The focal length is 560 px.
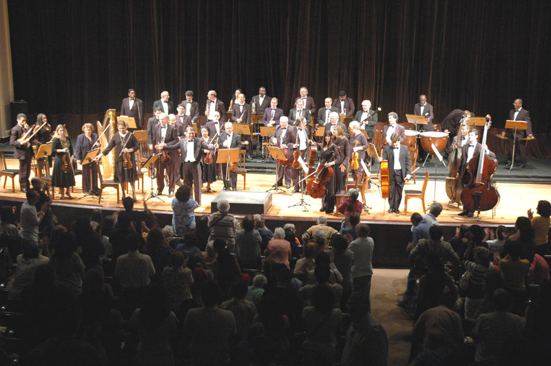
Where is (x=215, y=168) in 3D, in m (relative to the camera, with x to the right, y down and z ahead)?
(-1.19, -0.28, 11.16)

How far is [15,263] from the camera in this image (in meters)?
6.11

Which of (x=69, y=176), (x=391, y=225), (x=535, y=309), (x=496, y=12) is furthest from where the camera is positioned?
(x=496, y=12)

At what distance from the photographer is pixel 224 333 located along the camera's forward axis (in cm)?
402

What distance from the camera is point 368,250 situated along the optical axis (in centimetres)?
600

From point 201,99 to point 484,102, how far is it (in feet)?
24.5

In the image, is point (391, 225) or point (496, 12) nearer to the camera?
point (391, 225)

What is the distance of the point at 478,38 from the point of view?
13.8 meters

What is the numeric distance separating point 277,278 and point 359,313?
1153mm

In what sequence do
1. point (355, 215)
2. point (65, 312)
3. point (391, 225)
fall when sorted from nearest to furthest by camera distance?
point (65, 312)
point (355, 215)
point (391, 225)

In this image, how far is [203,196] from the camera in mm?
10633

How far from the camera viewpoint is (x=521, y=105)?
13.1 m

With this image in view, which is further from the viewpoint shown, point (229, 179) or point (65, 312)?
point (229, 179)

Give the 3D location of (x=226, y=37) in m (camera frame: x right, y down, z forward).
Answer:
(-1.33, -3.94, 15.25)

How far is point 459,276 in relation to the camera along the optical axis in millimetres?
6355

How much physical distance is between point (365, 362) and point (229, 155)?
6.84 meters

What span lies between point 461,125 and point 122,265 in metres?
6.68

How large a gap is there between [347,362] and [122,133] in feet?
23.7

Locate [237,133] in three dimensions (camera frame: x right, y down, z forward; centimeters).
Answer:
(-80, -102, 1173)

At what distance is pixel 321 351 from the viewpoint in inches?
161

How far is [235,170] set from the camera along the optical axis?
1070 cm

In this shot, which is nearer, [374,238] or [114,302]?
[114,302]

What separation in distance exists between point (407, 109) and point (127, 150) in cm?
760
